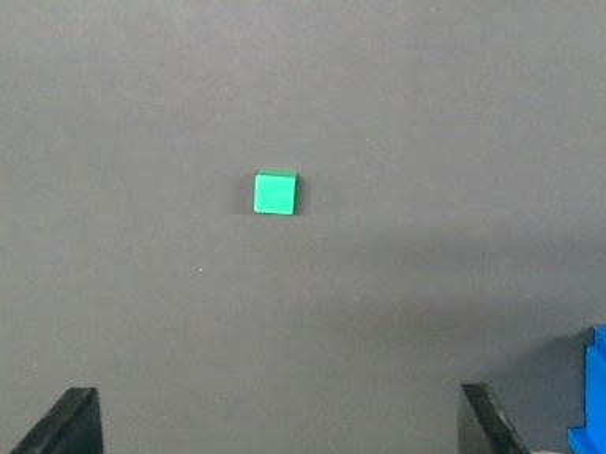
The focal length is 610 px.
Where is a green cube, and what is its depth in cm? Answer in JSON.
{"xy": [275, 185], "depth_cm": 57.9}
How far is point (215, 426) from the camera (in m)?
0.647
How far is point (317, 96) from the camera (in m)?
0.588
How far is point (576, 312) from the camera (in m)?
0.622
